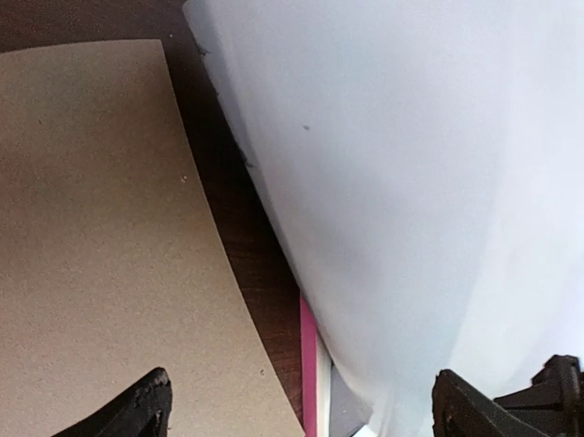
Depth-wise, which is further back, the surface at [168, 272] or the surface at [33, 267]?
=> the surface at [168, 272]
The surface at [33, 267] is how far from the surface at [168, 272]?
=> 9.2 centimetres
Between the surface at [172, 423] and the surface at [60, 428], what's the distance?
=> 8.2 centimetres
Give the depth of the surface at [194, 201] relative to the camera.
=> 22.8 centimetres
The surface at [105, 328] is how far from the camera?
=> 16.2 centimetres
